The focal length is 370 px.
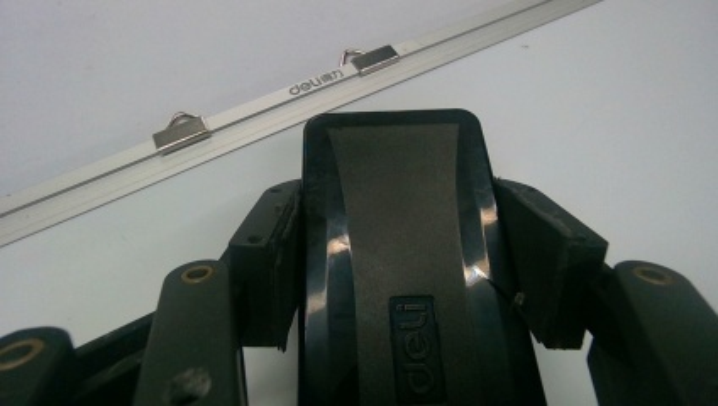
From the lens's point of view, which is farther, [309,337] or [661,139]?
[661,139]

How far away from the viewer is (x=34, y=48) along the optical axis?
0.164 metres

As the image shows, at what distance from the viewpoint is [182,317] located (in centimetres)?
5.5

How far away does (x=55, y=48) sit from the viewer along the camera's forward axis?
16.5cm

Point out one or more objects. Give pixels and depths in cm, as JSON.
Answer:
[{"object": "black whiteboard eraser", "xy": [398, 254], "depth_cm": 8.0}]

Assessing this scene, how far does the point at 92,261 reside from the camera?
111mm

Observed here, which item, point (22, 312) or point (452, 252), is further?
point (22, 312)

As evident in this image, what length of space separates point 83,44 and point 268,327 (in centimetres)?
17.3

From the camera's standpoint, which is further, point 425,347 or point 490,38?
point 490,38

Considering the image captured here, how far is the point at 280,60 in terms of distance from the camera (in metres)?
0.160

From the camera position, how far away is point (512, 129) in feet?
0.449

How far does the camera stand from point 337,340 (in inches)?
2.79

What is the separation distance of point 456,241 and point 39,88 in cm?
18.0

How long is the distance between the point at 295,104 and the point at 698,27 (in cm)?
18.6

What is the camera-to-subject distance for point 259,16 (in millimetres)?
174

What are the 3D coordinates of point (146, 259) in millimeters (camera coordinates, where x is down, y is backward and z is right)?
(18, -112, -65)

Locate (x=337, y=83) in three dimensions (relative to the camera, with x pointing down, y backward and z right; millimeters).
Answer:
(-47, -145, -8)
